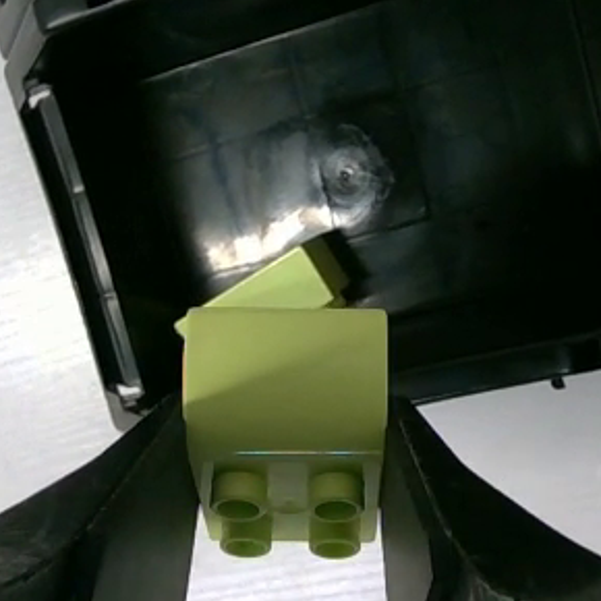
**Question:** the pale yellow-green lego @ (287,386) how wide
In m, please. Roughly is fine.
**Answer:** Approximately 0.03 m.

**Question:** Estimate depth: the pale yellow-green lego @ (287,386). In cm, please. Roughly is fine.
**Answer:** Approximately 13 cm.

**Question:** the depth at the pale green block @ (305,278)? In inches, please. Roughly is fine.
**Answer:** Approximately 9 in.

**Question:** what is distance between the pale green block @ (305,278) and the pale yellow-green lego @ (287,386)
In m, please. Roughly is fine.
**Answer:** Approximately 0.11 m.

